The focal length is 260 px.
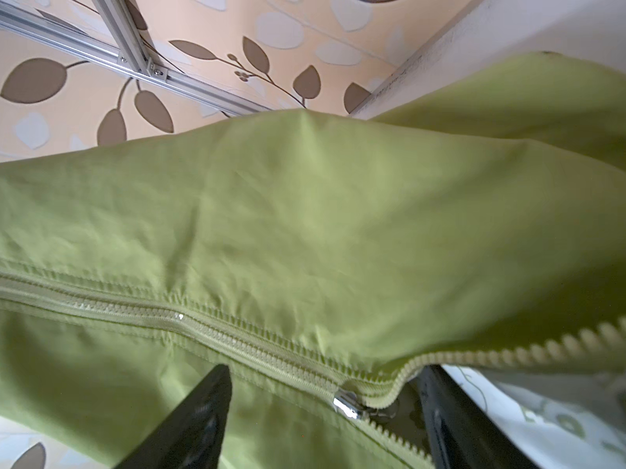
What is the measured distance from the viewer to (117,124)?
1.907 feet

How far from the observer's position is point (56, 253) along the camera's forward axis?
6.04 inches

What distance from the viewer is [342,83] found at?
1.542ft

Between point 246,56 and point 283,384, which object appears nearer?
point 283,384

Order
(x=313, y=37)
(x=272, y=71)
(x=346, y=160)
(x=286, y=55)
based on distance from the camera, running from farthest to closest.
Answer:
(x=272, y=71) → (x=286, y=55) → (x=313, y=37) → (x=346, y=160)

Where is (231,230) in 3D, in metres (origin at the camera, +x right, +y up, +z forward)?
(-0.043, 0.002, 0.143)

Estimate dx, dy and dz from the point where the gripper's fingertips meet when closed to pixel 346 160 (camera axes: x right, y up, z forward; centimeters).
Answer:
(1.1, 7.9, 2.2)

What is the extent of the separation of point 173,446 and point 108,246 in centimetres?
12.2

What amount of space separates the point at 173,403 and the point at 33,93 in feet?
2.253

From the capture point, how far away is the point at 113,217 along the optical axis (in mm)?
148

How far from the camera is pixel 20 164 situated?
0.154 metres

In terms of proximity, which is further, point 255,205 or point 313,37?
point 313,37

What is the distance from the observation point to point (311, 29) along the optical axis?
368mm

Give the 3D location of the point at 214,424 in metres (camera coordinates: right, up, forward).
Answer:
(-0.031, -0.057, 0.088)

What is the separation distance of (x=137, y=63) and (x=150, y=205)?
1.832ft

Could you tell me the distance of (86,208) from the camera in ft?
0.484

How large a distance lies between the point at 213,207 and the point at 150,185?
0.122 feet

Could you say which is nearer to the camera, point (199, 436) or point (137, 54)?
point (199, 436)

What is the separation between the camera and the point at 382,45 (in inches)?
14.33

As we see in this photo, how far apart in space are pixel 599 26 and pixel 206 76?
61.3cm

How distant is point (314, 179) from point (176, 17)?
1.534ft

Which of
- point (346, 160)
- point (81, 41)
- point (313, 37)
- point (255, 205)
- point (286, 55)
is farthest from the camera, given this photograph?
point (81, 41)

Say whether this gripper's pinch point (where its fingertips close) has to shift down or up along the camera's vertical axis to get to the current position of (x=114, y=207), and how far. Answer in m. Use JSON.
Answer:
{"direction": "up", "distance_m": 0.062}

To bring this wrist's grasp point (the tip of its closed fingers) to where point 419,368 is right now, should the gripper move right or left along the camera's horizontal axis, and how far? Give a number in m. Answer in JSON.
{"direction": "right", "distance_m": 0.037}

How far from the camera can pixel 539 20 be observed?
18.1cm

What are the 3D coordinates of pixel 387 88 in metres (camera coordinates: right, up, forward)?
(0.113, 0.206, 0.386)

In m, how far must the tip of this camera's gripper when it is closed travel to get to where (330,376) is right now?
0.058
